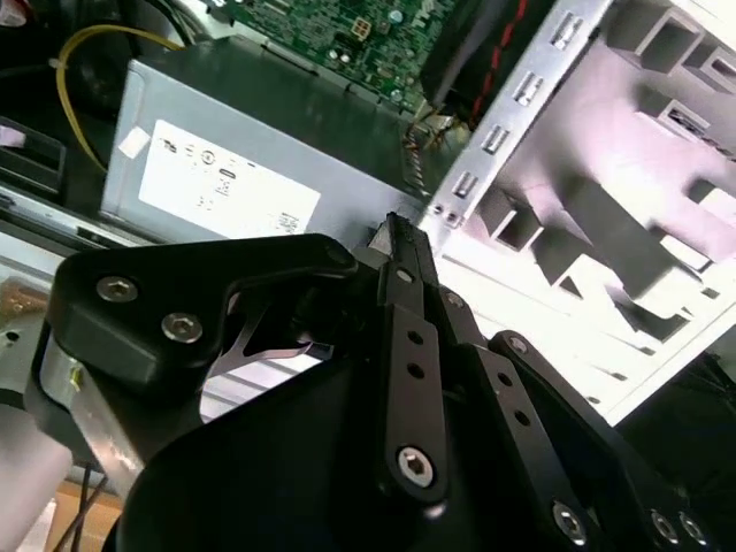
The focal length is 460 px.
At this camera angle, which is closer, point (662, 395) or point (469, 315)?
point (469, 315)

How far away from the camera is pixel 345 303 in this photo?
0.118m

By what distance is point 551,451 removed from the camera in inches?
3.17

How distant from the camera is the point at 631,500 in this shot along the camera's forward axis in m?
0.082

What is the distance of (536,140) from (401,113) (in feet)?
0.343

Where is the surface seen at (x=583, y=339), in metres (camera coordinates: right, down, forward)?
(0.215, 0.067, 0.448)

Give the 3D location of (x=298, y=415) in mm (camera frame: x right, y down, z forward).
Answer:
(-11, 23, 74)

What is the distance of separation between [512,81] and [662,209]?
0.270 meters

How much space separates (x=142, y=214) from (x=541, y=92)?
18.8 centimetres

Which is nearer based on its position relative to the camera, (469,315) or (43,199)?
(469,315)

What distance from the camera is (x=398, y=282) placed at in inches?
4.81

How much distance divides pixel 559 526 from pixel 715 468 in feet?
7.563

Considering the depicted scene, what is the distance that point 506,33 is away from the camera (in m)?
0.169

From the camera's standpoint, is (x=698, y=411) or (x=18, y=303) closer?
(x=18, y=303)

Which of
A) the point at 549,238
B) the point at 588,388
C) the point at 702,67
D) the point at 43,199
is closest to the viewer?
the point at 43,199

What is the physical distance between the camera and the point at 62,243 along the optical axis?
22.1 centimetres

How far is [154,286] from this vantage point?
8.1 centimetres

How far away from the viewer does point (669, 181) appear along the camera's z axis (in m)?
0.353

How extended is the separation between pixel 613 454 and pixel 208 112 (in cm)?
19.1

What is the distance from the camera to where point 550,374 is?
0.114 meters

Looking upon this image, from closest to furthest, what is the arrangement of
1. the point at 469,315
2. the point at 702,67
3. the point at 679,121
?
the point at 469,315 → the point at 702,67 → the point at 679,121

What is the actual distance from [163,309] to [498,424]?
0.062 metres

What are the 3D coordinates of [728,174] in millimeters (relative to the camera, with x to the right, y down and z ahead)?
(280, -76, 348)
